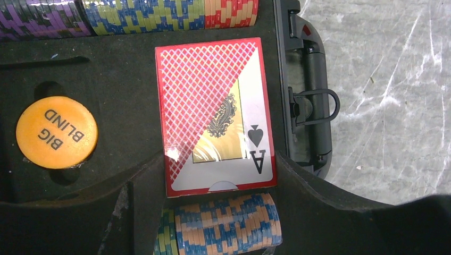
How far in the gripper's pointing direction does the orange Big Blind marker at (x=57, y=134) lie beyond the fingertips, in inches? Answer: Approximately 0.5 in.
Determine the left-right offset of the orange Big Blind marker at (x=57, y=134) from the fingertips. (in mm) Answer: Maybe 110 mm to the left.
